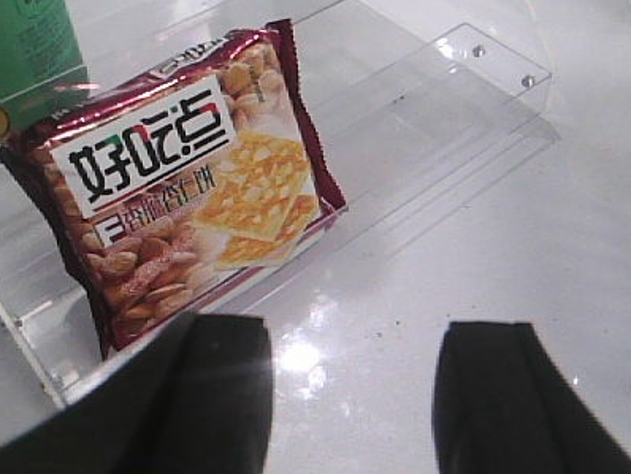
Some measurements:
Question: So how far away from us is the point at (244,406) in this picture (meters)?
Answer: 0.093 meters

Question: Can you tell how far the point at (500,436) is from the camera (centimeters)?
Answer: 8.8 centimeters

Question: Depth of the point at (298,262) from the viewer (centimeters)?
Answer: 44.1 centimeters

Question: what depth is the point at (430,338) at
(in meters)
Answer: 0.406 meters

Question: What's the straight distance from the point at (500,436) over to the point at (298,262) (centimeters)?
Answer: 35.5 centimeters

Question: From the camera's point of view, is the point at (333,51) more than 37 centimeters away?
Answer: yes

